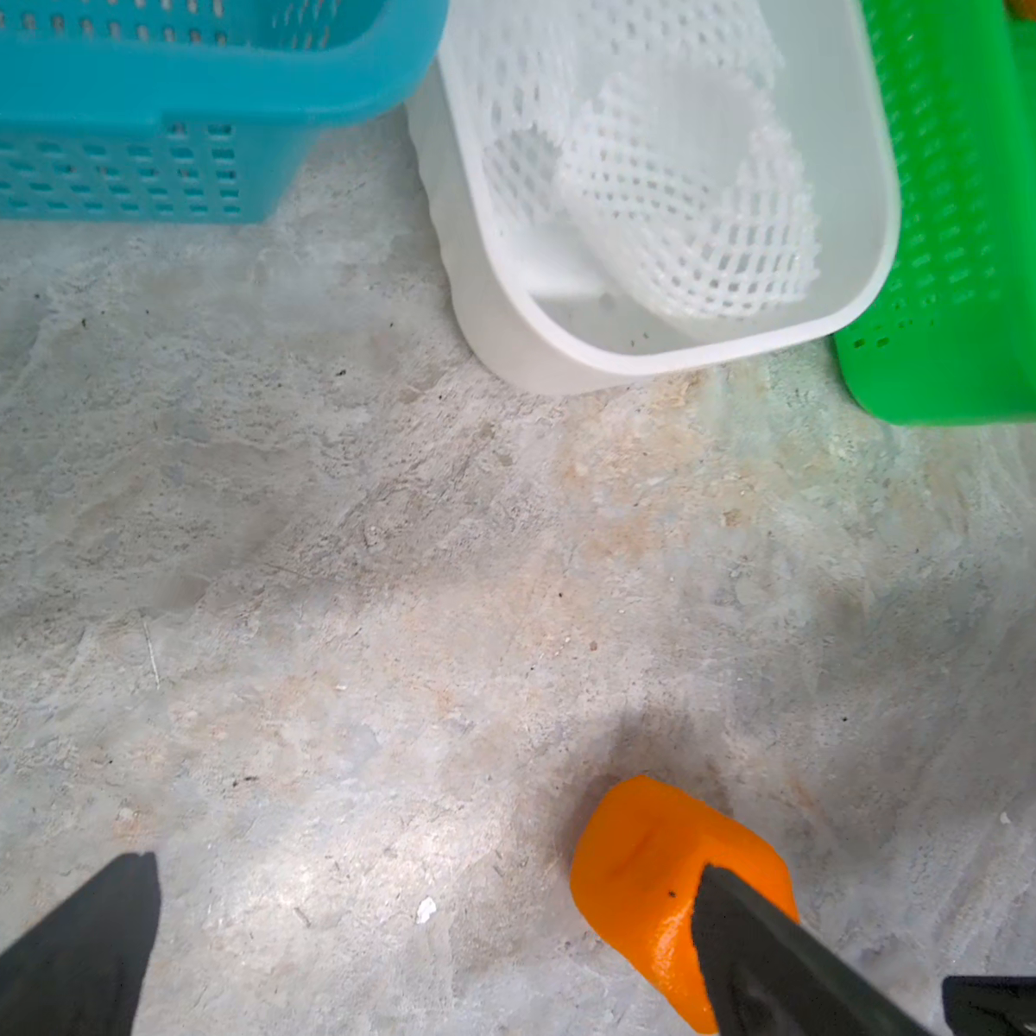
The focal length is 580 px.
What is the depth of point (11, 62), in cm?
10.4
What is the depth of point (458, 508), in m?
0.227
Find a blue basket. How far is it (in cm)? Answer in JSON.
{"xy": [22, 110], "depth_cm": 10.5}
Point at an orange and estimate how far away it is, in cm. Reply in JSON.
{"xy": [649, 843], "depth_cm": 20.0}
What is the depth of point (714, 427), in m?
0.258
